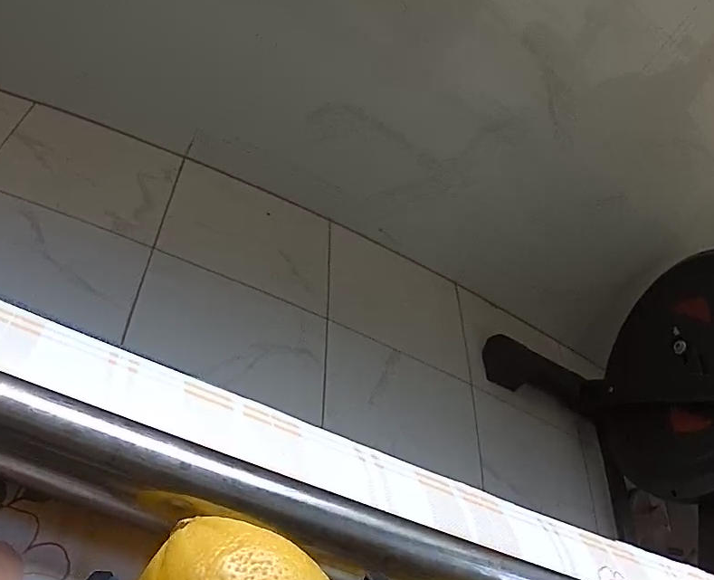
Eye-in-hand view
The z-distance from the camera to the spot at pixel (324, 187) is 1.259 m.
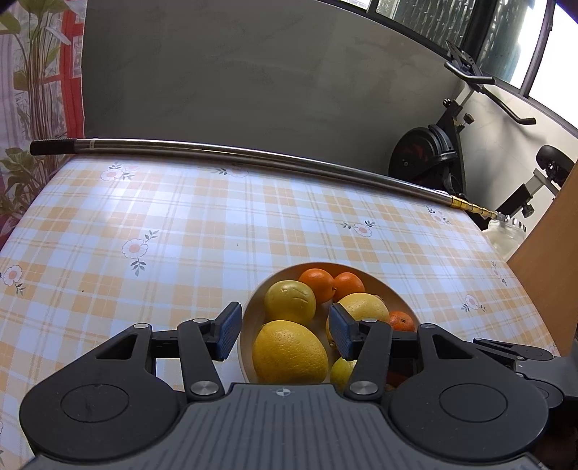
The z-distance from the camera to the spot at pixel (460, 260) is 0.426 m.
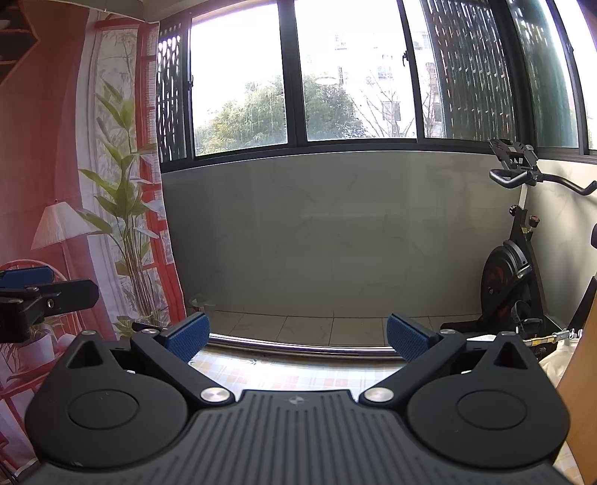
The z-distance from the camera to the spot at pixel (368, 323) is 1.583 m.
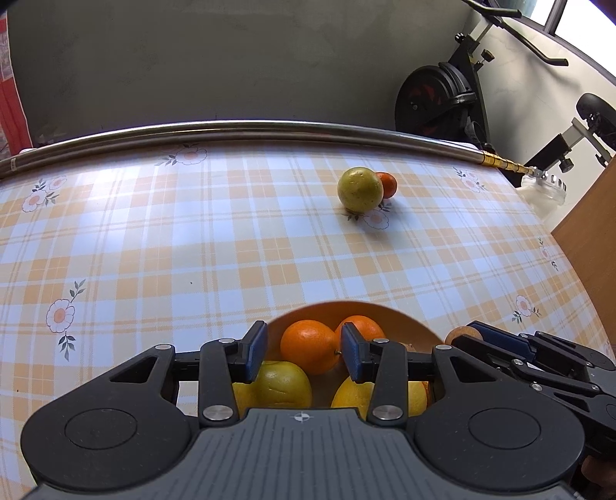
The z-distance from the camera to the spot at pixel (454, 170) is 0.426 m.
